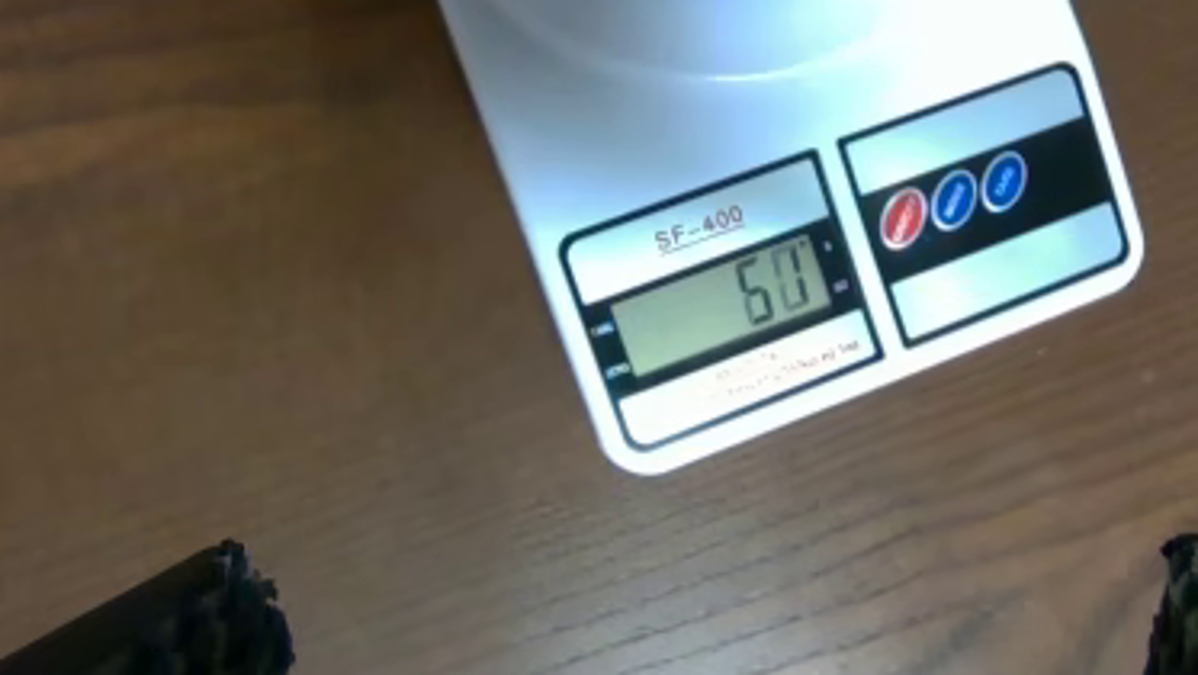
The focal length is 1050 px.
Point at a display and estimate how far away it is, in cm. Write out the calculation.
Location: (756, 290)
Edge pixels: (624, 341), (820, 268)
Apparent size = √((820 − 624)² + (341 − 268)²) = 209 px
Actual size ≈ 5.1 cm
Depth = focal length × actual size / apparent size = 1050 × 5.1 / 209 = 25.6 cm
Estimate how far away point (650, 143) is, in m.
0.250
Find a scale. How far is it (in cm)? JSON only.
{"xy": [804, 146], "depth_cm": 25.8}
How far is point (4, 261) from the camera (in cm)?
24.7
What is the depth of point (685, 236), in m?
0.253
